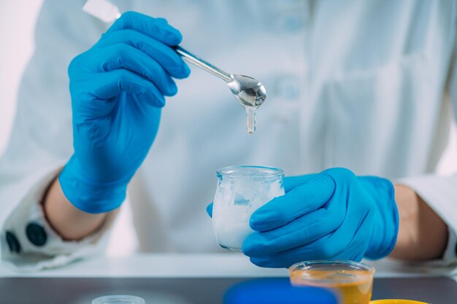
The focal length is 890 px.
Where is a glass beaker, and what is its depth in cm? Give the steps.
Position in the image: (242, 200)
Endpoints: (217, 241), (262, 167)
Size in the image = √((262 - 217)² + (241 - 167)²) = 87 px
Real size ≈ 7.0 cm
Depth = focal length × real size / size in the image = 890 × 7.0 / 87 = 71.6 cm
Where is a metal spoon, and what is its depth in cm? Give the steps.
Position in the image: (236, 85)
Endpoints: (175, 47), (259, 106)
Size in the image = √((259 - 175)² + (106 - 47)²) = 103 px
Real size ≈ 8.9 cm
Depth = focal length × real size / size in the image = 890 × 8.9 / 103 = 76.9 cm
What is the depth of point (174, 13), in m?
1.012
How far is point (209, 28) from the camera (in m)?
1.007
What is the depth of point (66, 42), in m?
1.021
